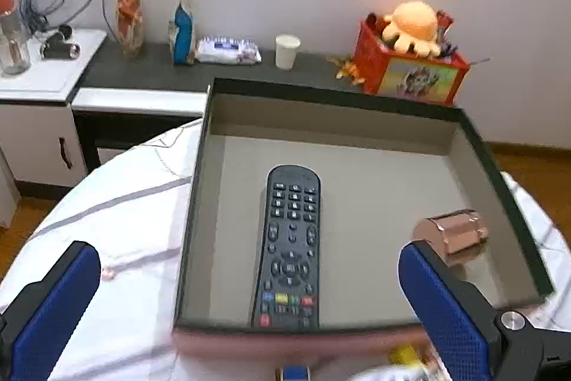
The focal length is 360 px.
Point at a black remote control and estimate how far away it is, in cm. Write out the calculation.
Pixel: (289, 271)
Edge pixels: (261, 247), (319, 248)
Span in the image = sqrt((319 - 261)^2 + (248 - 247)^2) = 58 px
Actual span: about 4.2 cm
Depth = focal length * actual span / span in the image = 360 * 4.2 / 58 = 26.1 cm
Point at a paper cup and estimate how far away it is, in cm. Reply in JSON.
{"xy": [285, 45], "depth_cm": 103.8}
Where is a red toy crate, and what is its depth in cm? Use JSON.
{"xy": [400, 74], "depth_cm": 97.8}
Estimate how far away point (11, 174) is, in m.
1.02
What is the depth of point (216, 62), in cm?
106.9
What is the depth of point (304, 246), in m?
0.25
